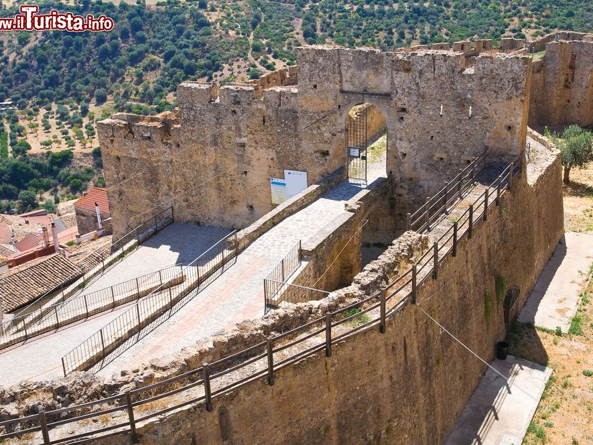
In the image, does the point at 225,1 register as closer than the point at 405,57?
No

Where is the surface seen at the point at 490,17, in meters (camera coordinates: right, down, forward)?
(18.55, -19.68, 62.26)

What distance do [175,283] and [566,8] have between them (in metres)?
57.1

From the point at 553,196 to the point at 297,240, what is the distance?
9758 millimetres

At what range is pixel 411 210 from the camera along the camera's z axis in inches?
789

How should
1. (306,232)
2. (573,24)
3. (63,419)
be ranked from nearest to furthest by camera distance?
(63,419), (306,232), (573,24)

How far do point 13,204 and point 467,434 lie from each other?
5651 cm

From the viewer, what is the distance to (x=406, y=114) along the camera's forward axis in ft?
62.4

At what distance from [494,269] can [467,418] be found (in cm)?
396

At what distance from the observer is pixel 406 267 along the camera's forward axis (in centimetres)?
1301

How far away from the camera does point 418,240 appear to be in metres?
13.7

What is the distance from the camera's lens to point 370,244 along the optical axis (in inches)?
818

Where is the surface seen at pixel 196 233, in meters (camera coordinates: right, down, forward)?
(-3.46, 0.38, 22.77)

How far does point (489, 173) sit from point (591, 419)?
6726mm

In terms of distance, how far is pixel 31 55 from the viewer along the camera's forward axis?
260 ft

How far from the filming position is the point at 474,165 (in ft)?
58.3

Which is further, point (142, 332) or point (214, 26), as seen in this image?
point (214, 26)

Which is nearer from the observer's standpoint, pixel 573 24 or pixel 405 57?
pixel 405 57

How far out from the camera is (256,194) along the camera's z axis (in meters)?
22.1

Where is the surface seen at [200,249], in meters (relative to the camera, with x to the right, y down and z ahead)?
(-3.15, 0.89, 21.59)

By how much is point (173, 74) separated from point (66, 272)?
4548cm

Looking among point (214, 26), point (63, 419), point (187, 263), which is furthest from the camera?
point (214, 26)

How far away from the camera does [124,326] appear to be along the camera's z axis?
46.0 ft
